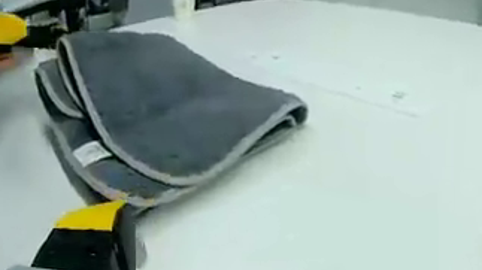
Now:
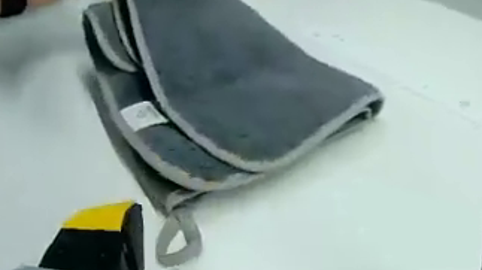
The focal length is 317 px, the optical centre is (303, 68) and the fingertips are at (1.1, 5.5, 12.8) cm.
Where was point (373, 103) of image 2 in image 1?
[295, 111]
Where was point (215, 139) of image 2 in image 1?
[150, 163]
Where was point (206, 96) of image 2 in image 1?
[143, 127]
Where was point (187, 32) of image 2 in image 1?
[126, 74]
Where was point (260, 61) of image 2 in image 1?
[191, 90]
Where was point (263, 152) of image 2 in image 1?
[191, 168]
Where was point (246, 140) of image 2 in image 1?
[177, 160]
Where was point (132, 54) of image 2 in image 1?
[77, 101]
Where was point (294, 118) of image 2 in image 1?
[221, 135]
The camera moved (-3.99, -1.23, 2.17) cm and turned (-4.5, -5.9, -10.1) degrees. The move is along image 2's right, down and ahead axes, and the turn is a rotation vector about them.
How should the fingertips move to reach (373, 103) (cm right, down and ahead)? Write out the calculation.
Same point in image 1: (295, 111)
Lens distortion: small
Without the rotation = (295, 111) rotated by (4.5, 5.9, 10.1) degrees = (322, 87)
Shift in x = 322 - 373 = -51 px
Pixels from centre = 322 - 303 = 19 px
Depth = (focal length × move right - pixels from centre × move ahead) / shift = (317 × (-3.99) - 19 × 2.17) / (-51) = (-1264.83 - 41.23) / (-51) = -1306.06 / (-51) = 25.6 cm
Right of the camera ≈ 5.8 cm
Down from the camera ≈ 2.9 cm
From the fingertips = (right, down, depth) - fingertips = (5.8, 2.9, 25.6) - (1.1, 5.5, 12.8) = (4.7, -2.6, 12.8) cm
Between the fingers? no
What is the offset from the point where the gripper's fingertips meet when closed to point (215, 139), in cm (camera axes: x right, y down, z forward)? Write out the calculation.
Same point in image 1: (150, 163)
Lens distortion: too large to triangulate
Depth ≈ 19.0 cm
Right of the camera ≈ -5.5 cm
Down from the camera ≈ 4.5 cm
From the fingertips = (right, down, depth) - fingertips = (-5.5, 4.5, 19.0) - (1.1, 5.5, 12.8) = (-6.6, -1.0, 6.2) cm
Between the fingers? no
